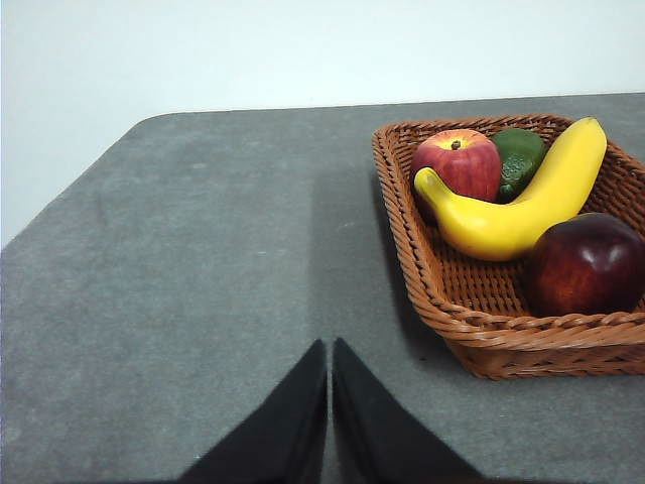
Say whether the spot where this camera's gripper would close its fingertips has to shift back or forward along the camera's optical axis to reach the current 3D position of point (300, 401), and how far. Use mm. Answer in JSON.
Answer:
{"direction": "back", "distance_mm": 35}

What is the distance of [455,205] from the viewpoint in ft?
0.973

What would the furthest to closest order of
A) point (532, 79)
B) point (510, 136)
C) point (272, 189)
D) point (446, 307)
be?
point (532, 79) > point (272, 189) > point (510, 136) > point (446, 307)

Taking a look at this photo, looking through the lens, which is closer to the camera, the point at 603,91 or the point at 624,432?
the point at 624,432

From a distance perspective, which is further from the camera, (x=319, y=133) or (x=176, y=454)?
(x=319, y=133)

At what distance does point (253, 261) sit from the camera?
358mm

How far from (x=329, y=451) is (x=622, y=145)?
0.500 m

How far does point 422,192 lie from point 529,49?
49.1 centimetres

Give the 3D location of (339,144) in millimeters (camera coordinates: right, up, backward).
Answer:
(11, 121, -564)

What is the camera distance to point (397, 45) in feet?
2.132

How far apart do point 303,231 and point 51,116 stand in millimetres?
519

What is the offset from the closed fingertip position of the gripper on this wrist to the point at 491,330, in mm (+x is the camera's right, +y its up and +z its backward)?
(71, -10, -82)

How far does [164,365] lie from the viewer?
272 mm

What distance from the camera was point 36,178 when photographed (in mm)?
737

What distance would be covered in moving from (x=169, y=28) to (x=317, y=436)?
66.1cm

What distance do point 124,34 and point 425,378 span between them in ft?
2.027

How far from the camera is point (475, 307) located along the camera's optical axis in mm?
293

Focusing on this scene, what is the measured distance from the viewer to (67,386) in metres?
0.261

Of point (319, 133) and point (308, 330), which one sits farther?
point (319, 133)

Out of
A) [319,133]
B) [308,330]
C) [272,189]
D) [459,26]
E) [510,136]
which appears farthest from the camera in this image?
[459,26]

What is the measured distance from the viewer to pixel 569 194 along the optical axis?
323mm

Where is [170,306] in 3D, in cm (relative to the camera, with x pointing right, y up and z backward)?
(-11.0, -4.4, -31.6)

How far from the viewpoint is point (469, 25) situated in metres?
0.639

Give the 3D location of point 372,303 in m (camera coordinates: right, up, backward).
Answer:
(0.029, -0.041, -0.312)

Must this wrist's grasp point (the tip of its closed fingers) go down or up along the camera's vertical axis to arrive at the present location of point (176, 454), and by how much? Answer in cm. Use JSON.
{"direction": "down", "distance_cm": 7.4}

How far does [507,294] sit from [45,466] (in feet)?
0.905

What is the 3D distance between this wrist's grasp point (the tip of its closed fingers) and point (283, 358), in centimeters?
15.8
